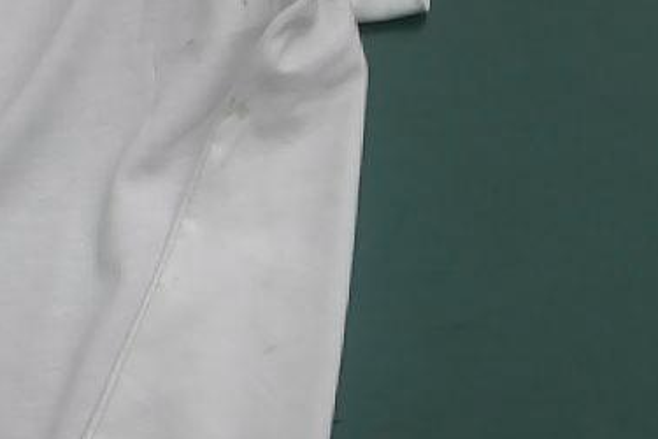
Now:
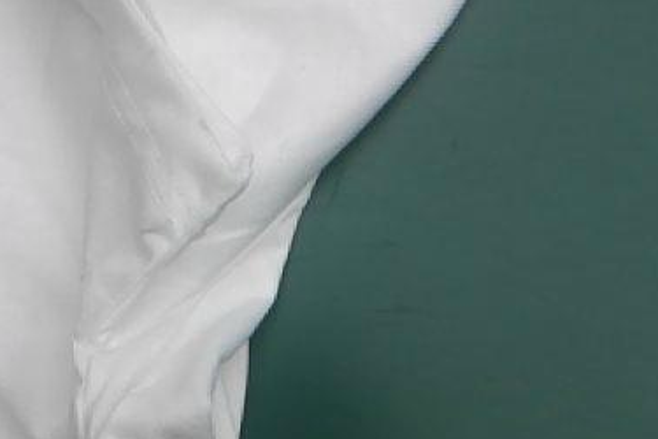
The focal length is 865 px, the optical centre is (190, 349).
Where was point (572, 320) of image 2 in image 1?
[608, 331]
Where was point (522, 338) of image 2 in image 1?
[565, 347]
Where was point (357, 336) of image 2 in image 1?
[421, 346]
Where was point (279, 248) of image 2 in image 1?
[353, 272]
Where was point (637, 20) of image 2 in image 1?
[642, 91]
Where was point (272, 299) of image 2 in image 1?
[348, 313]
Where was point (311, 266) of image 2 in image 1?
[379, 288]
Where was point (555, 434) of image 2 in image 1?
[600, 429]
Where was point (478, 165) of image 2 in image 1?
[518, 206]
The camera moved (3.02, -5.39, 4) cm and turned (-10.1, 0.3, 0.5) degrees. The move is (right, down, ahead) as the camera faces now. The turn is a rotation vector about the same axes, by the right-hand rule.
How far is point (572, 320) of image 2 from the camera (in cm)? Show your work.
Match in image 1: (608, 331)
Lens distortion: small
Corrected for the turn = (608, 331) rotated by (10.1, -0.3, -0.5) degrees = (610, 173)
Shift in y = 173 - 320 = -147 px
Pixels from centre = 173 - 349 = -176 px
Depth = (focal length * move down - pixels from centre * move ahead) / shift = (865 * (-5.39) - (-176) * 4) / (-147) = (-4662.35 - (-704)) / (-147) = -3958.35 / (-147) = 26.9 cm
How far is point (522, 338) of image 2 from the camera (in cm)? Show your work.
Match in image 1: (565, 347)
Lens distortion: small
Corrected for the turn = (565, 347) rotated by (10.1, -0.3, -0.5) degrees = (565, 190)
Shift in y = 190 - 338 = -148 px
Pixels from centre = 190 - 349 = -159 px
Depth = (focal length * move down - pixels from centre * move ahead) / shift = (865 * (-5.39) - (-159) * 4) / (-148) = (-4662.35 - (-636)) / (-148) = -4026.35 / (-148) = 27.2 cm
